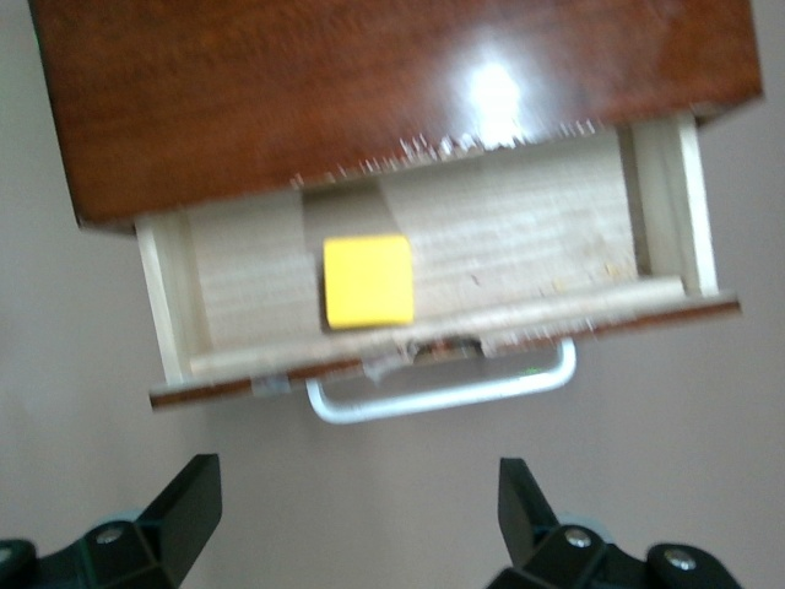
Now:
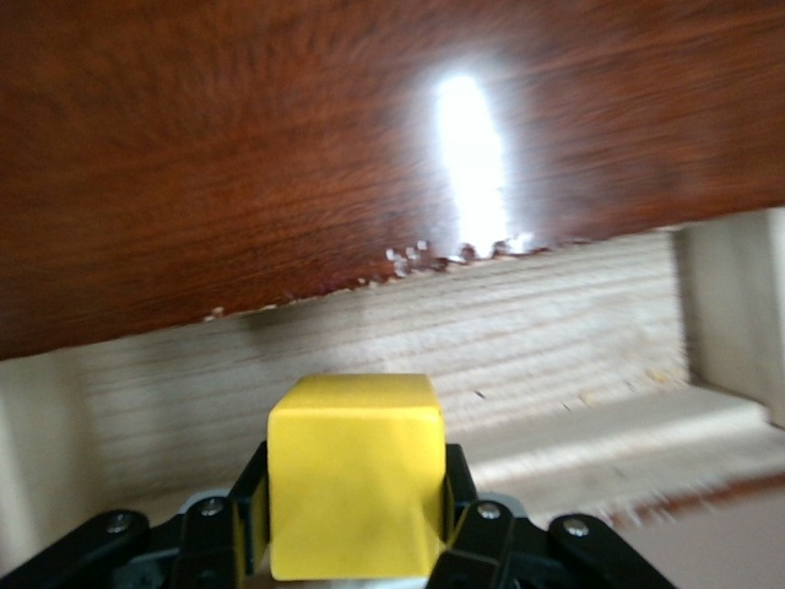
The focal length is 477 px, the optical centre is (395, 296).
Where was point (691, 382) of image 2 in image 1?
[638, 274]
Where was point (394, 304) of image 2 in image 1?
[413, 212]
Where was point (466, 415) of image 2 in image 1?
[465, 296]
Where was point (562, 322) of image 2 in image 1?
[537, 227]
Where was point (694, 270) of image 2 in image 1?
[641, 189]
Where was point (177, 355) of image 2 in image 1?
[260, 245]
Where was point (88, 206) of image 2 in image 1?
[227, 118]
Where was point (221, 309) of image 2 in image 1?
[300, 175]
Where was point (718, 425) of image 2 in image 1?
[647, 293]
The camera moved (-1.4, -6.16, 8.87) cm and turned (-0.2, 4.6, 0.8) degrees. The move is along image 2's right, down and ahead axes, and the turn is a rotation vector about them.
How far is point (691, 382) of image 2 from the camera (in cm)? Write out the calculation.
Match in image 1: (638, 274)
Lens distortion: small
With the camera's turn undone = (638, 274) rotated by (0.2, -4.6, -0.8) degrees = (591, 270)
Shift in y = 270 − 382 = -112 px
Pixels from centre = 270 − 296 = -26 px
Depth = (focal length × move down − pixels from centre × move ahead) / shift = (477 × (-6.16) − (-26) × 8.87) / (-112) = (-2938.32 − (-230.62)) / (-112) = -2707.7 / (-112) = 24.2 cm
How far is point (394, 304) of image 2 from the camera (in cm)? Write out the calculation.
Match in image 1: (413, 212)
Lens distortion: small
With the camera's turn undone = (413, 212) rotated by (0.2, -4.6, -0.8) degrees = (373, 210)
Shift in y = 210 − 304 = -94 px
Pixels from centre = 210 − 296 = -86 px
Depth = (focal length × move down − pixels from centre × move ahead) / shift = (477 × (-6.16) − (-86) × 8.87) / (-94) = (-2938.32 − (-762.82)) / (-94) = -2175.5 / (-94) = 23.1 cm
